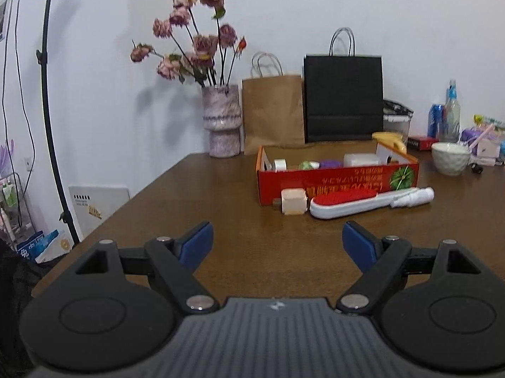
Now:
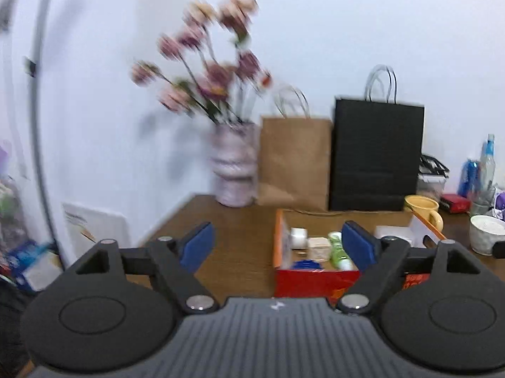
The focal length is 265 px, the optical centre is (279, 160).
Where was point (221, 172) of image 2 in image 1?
[211, 127]
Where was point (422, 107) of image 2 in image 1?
[379, 58]
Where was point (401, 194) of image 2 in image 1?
[369, 133]
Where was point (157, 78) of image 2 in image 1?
[150, 54]
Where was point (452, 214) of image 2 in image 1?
[421, 151]
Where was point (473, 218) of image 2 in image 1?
[435, 144]
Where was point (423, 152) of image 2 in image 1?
[387, 97]
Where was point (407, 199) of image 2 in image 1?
[374, 134]
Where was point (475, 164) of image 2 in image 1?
[440, 107]
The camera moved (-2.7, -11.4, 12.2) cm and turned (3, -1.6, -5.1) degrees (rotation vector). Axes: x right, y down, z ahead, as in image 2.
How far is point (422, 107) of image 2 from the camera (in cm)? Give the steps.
In image 1: (379, 58)
Lens distortion: too large to triangulate
Estimated depth: about 64.7 cm
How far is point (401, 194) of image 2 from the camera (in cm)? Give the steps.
In image 1: (369, 133)
Lens distortion: too large to triangulate
Estimated depth: about 69.6 cm
